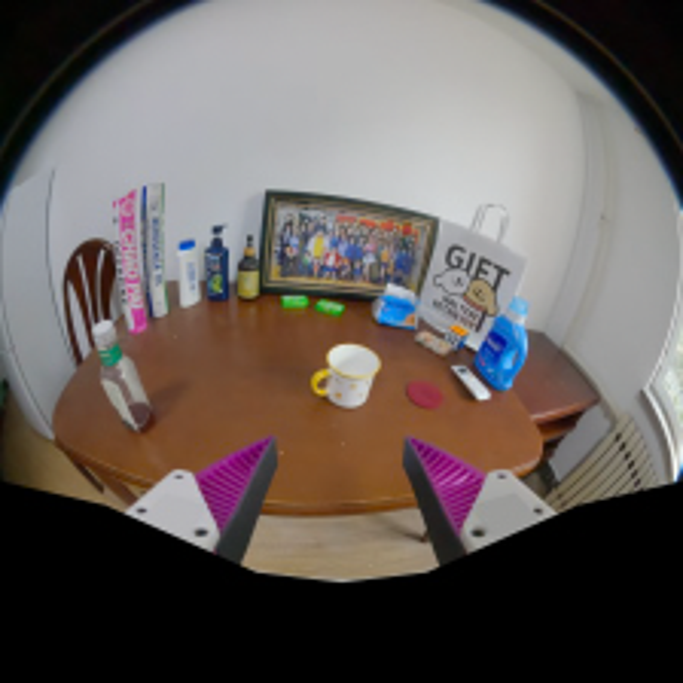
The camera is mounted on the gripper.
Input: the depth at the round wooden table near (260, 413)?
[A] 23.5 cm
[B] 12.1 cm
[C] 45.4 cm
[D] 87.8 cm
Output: C
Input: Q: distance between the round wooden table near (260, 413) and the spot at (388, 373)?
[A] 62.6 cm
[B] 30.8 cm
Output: B
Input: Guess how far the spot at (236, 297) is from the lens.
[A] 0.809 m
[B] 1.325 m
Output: A
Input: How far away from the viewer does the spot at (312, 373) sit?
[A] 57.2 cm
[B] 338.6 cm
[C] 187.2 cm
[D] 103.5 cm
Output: A
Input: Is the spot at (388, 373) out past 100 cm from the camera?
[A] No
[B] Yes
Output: A
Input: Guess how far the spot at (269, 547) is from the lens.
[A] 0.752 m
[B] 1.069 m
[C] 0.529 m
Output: A
